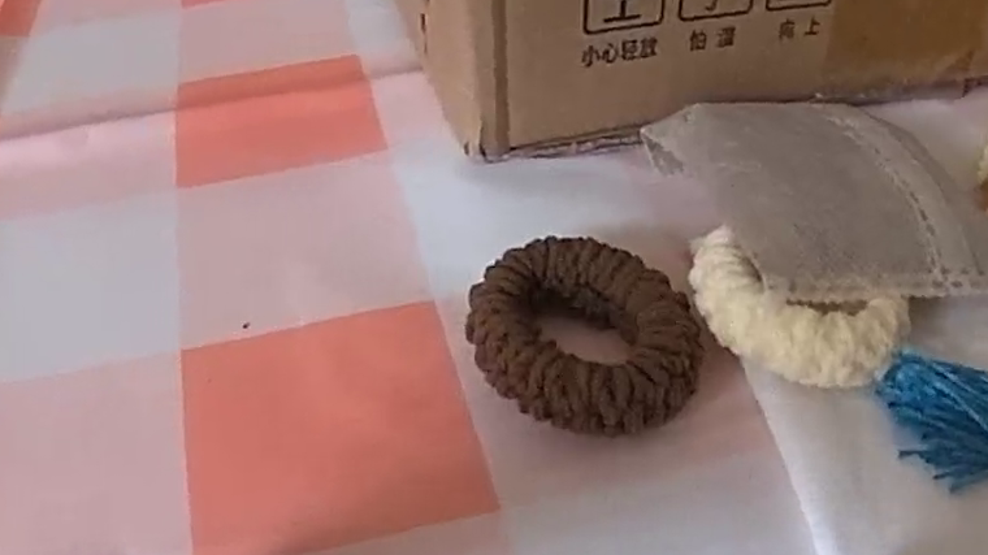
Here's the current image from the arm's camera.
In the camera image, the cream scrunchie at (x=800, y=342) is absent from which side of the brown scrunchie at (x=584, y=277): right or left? Left.
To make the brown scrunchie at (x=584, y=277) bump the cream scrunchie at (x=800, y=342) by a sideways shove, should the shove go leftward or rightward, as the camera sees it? Rightward.
